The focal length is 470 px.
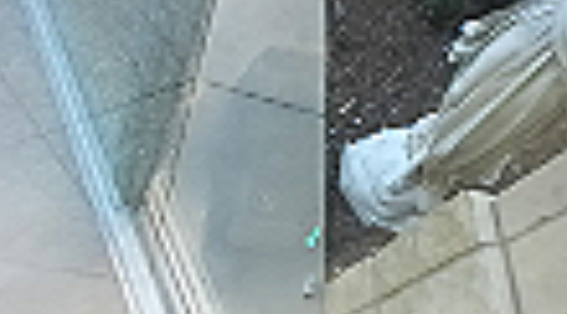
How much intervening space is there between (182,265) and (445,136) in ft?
2.876

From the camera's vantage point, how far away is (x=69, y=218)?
51.88 inches

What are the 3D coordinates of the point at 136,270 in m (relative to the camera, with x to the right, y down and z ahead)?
(-0.418, 0.327, 1.409)

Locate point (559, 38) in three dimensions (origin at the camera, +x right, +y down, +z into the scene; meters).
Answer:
(0.664, -0.287, 1.042)

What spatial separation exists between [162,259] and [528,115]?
112.2 centimetres

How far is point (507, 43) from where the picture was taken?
3.741 ft

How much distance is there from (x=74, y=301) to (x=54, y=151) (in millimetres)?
394

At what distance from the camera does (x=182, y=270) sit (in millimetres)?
1401

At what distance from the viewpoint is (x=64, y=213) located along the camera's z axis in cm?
129.9

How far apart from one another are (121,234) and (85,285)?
0.189m

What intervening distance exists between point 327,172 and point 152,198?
32.90 inches

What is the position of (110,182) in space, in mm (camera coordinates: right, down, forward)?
(-506, 75, 1450)

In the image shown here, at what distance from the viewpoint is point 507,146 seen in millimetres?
1271

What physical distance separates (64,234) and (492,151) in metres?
1.205

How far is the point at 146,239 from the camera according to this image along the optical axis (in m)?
1.482

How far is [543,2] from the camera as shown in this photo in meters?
1.080

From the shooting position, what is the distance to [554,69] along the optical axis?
107.8 cm

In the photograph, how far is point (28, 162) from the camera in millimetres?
1195
